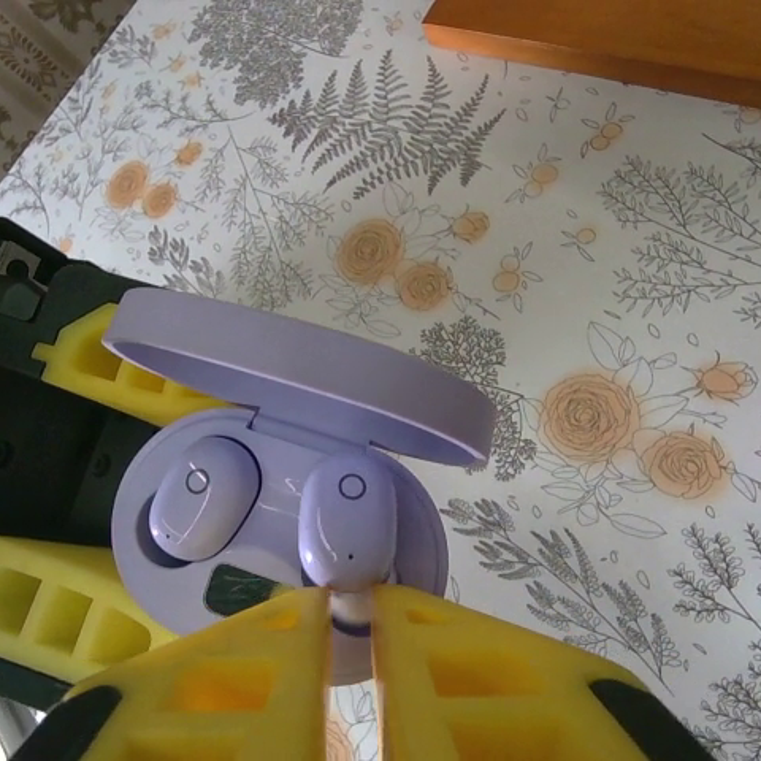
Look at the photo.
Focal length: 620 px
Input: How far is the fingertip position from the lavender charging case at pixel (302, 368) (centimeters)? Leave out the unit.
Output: 4.2
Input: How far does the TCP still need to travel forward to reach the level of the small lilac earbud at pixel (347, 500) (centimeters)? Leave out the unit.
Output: 0.8
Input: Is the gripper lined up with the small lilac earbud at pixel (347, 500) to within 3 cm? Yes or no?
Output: yes
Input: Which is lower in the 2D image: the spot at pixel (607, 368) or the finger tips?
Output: the finger tips
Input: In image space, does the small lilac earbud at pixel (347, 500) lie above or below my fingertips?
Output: above
